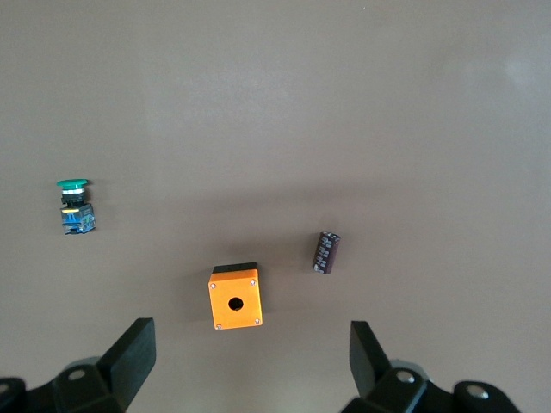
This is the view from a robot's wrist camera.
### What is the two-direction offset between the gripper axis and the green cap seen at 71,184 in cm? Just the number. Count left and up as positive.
27.8, 5.7

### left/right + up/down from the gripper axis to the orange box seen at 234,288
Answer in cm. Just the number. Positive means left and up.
4.9, -9.6

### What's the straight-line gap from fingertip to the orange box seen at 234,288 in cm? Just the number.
33.4

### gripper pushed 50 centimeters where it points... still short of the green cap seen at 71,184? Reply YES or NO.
NO

